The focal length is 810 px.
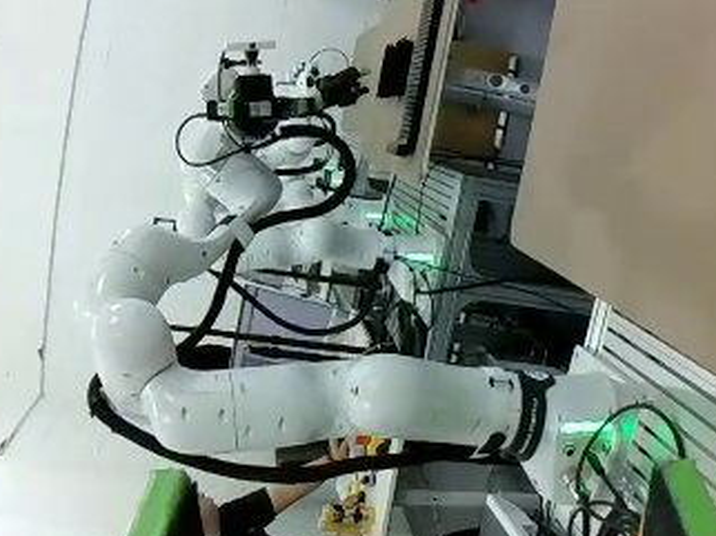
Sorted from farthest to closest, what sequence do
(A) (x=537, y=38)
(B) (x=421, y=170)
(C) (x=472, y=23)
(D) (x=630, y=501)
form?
1. (C) (x=472, y=23)
2. (A) (x=537, y=38)
3. (B) (x=421, y=170)
4. (D) (x=630, y=501)

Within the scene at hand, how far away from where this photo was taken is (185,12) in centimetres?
513.0

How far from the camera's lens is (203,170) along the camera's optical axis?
124.9 centimetres

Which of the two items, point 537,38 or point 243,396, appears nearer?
point 243,396

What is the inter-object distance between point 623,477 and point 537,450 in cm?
12.6

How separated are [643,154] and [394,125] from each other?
1545 mm

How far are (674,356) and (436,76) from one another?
1.20m

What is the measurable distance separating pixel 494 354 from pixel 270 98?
161.5 centimetres

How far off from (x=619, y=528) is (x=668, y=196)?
0.45 meters

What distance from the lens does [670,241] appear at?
78.1 cm

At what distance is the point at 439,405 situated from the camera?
1.03 metres

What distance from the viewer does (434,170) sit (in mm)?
2404

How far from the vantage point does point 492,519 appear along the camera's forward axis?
1.32 metres

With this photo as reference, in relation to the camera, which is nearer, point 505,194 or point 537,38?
point 505,194

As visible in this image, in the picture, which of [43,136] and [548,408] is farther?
[43,136]

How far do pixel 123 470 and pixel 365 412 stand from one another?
13.515 feet

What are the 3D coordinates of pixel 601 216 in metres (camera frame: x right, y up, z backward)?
(0.294, 0.062, -0.945)

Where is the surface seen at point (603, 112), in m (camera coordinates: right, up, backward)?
(0.311, 0.198, -0.981)

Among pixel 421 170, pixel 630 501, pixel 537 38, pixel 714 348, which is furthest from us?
pixel 537 38

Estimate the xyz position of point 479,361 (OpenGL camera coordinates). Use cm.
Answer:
(38.7, -30.0, -255.5)

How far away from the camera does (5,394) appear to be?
5409 mm

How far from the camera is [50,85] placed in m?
5.11

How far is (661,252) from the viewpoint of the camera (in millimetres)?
795
